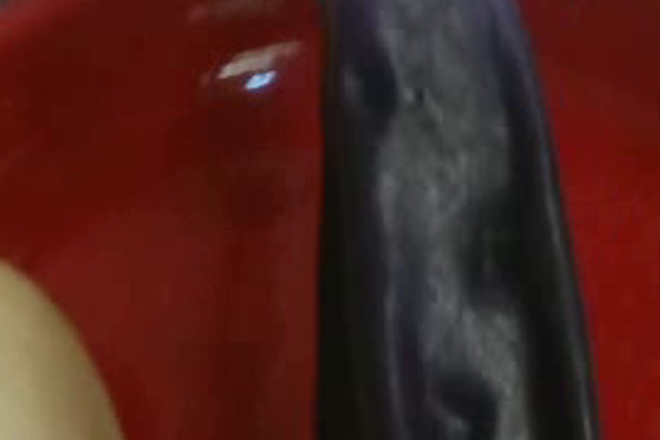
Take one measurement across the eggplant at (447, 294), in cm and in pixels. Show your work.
Actual size ≈ 3.1 cm
Opposite edges: (321, 302), (575, 286)
Apparent size = √((575 - 321)² + (302 - 286)²) = 255 px
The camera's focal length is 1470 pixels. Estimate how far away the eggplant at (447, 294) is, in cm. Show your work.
Distance = focal length × actual size / apparent size = 1470 × 3.1 / 255 = 17.9 cm
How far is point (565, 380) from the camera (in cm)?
16.8
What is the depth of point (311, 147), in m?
0.28
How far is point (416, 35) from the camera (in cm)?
17.6
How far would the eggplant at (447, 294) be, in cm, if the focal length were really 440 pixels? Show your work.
Distance = focal length × actual size / apparent size = 440 × 3.1 / 255 = 5.3 cm
